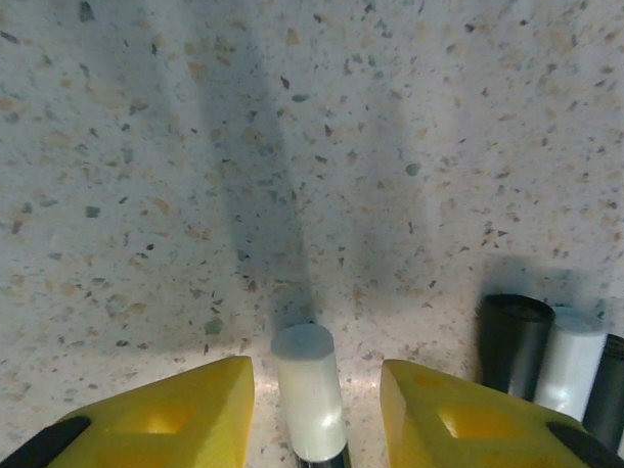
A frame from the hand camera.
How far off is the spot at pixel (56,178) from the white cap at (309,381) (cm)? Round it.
7 cm.

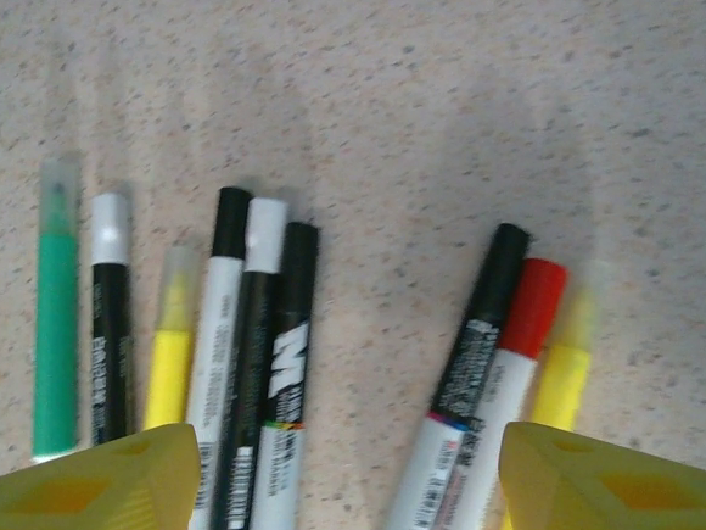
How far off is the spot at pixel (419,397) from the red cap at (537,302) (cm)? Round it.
6 cm.

